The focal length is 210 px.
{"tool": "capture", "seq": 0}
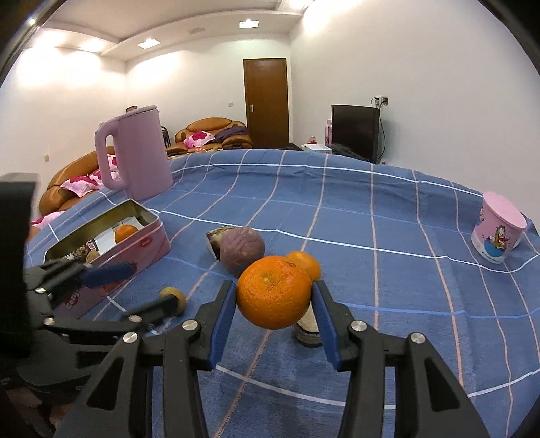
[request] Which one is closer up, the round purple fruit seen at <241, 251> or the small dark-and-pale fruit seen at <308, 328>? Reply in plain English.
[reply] The closer one is the small dark-and-pale fruit.
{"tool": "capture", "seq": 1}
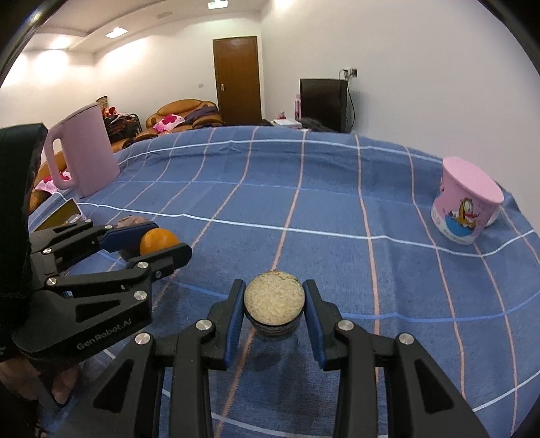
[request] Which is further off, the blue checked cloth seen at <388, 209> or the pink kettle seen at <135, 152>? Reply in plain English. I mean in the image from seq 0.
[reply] The pink kettle, it's more distant.
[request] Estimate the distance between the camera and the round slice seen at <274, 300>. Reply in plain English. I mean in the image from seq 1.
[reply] The round slice seen at <274, 300> sits about 4.1in away.
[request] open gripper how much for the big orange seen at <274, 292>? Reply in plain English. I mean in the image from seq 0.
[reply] 1.7in, roughly.
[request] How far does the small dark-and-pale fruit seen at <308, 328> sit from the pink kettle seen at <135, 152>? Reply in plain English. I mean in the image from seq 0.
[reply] Close to 18.7in.
